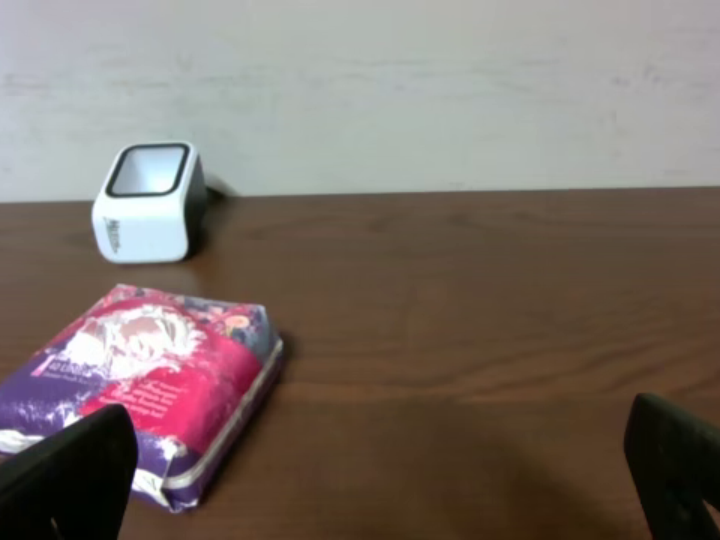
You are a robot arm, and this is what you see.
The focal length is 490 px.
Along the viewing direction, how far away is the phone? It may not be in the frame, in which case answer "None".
None
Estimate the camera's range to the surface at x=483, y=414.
Approx. 30.5 centimetres.
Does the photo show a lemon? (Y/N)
N.
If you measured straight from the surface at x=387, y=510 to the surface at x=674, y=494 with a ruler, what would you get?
Approx. 19.8 centimetres.
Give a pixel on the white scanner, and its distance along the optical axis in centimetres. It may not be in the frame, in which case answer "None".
x=149, y=203, 45.8 centimetres
